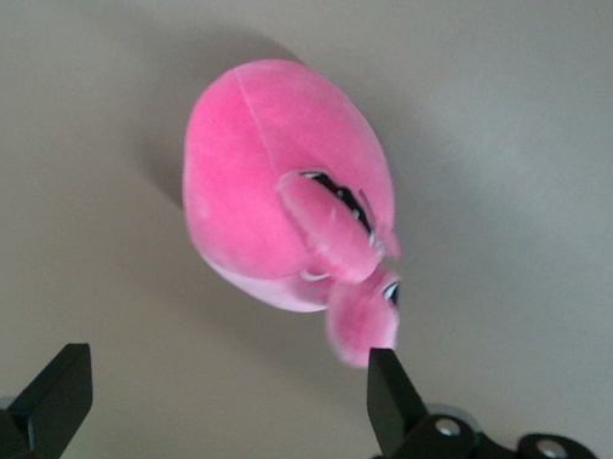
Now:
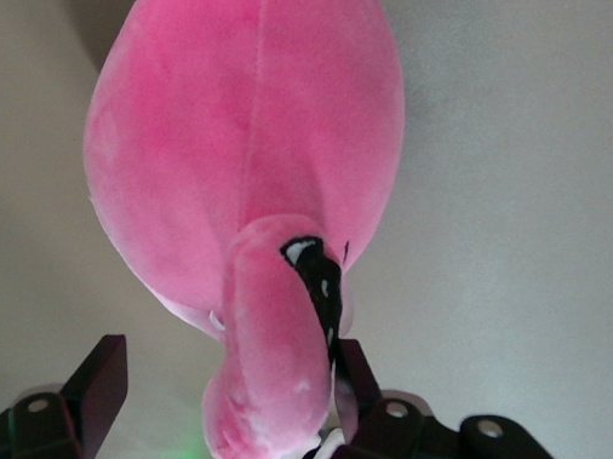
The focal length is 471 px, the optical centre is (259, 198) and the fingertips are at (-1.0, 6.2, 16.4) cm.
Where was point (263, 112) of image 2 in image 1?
[268, 139]
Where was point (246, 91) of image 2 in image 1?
[256, 135]
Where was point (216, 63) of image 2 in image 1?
[235, 132]
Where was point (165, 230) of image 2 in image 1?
[251, 230]
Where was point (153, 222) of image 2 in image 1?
[243, 230]
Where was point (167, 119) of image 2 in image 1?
[225, 171]
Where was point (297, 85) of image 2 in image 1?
[280, 120]
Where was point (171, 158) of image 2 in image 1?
[236, 188]
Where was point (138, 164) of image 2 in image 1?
[222, 203]
